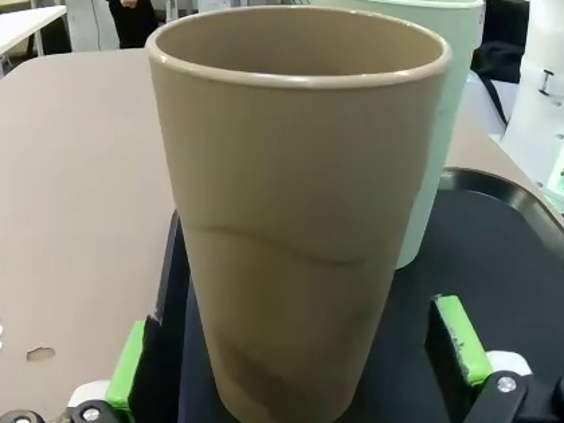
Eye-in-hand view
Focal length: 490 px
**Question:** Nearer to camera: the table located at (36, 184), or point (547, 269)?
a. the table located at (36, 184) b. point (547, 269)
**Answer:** b. point (547, 269)

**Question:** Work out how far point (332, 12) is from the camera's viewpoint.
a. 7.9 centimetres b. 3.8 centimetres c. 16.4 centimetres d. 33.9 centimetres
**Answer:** c. 16.4 centimetres

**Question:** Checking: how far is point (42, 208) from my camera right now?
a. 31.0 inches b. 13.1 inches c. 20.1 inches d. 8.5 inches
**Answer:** b. 13.1 inches

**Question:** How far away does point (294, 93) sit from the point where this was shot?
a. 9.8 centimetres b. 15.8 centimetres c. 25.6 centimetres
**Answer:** a. 9.8 centimetres

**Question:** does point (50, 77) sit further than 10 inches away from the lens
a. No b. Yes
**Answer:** b. Yes

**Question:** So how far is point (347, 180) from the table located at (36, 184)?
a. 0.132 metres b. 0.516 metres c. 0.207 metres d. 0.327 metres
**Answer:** d. 0.327 metres

